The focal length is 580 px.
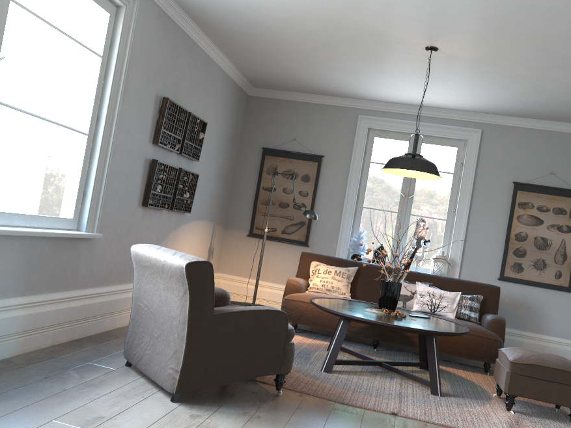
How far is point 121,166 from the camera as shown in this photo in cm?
447

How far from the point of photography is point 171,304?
3264 millimetres

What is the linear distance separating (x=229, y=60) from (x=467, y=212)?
10.5 ft

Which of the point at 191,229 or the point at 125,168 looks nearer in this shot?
the point at 125,168

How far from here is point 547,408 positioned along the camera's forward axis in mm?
4464

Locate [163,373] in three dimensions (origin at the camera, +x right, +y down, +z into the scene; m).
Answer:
(-0.69, 0.89, 3.24)

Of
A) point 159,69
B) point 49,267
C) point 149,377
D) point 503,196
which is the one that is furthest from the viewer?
point 503,196

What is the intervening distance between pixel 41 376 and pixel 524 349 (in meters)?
3.38

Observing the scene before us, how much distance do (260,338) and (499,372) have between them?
6.79 feet

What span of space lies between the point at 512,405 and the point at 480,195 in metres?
3.11

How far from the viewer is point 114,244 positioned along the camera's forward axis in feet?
15.0

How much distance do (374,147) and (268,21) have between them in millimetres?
2653

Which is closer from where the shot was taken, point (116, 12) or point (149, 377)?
point (149, 377)

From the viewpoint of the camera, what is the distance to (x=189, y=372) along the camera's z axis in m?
3.15

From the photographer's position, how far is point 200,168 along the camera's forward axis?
613cm

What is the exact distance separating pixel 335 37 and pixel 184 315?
2.93 metres

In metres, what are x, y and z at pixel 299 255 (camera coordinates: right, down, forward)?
(0.18, 0.52, 7.10)

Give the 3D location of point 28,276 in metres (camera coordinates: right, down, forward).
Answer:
(-1.60, 0.39, 3.56)

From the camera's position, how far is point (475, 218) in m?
6.72

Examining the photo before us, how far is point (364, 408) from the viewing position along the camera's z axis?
3.66m

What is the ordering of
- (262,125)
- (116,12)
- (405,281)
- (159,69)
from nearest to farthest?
1. (116,12)
2. (159,69)
3. (405,281)
4. (262,125)

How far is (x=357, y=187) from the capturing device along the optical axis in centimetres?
700

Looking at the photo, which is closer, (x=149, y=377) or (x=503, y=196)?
(x=149, y=377)
